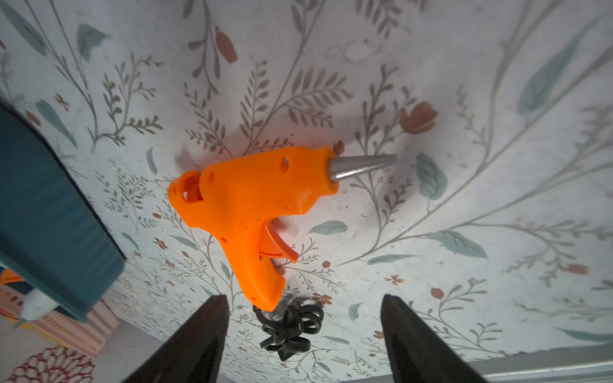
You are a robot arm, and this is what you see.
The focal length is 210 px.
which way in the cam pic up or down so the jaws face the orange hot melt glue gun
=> Camera frame says up.
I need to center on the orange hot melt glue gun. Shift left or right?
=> Should be left.
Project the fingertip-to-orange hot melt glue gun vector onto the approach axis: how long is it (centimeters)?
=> Around 3.1 centimeters forward.
